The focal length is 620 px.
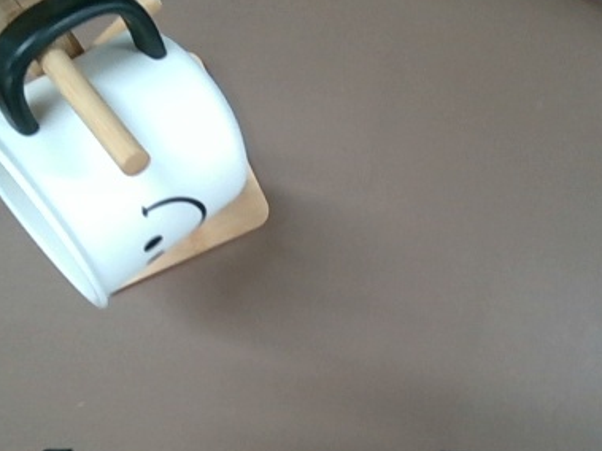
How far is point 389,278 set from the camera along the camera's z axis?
52.4 centimetres

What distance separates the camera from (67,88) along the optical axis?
0.652ft

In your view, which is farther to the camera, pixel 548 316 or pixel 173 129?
pixel 548 316

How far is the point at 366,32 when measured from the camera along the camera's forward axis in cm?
55.1

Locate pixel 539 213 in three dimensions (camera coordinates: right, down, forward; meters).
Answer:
(0.208, -0.010, 0.540)

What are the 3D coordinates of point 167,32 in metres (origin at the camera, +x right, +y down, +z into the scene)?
(-0.116, -0.167, 0.539)

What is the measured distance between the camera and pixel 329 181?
1.743ft

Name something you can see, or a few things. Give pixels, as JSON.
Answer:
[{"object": "cup", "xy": [108, 175]}]

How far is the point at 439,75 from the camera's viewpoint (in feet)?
1.805

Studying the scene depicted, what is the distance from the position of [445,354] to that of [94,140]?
382 millimetres

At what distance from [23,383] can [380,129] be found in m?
0.367

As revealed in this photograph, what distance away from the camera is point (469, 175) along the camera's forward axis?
0.540 m

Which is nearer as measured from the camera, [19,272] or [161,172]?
[161,172]

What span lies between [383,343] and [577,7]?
0.353 meters

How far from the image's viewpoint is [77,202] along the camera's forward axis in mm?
218

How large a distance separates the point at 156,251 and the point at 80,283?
33 mm

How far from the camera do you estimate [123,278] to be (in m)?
0.246

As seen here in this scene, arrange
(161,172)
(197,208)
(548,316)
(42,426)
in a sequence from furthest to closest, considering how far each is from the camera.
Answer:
1. (548,316)
2. (42,426)
3. (197,208)
4. (161,172)
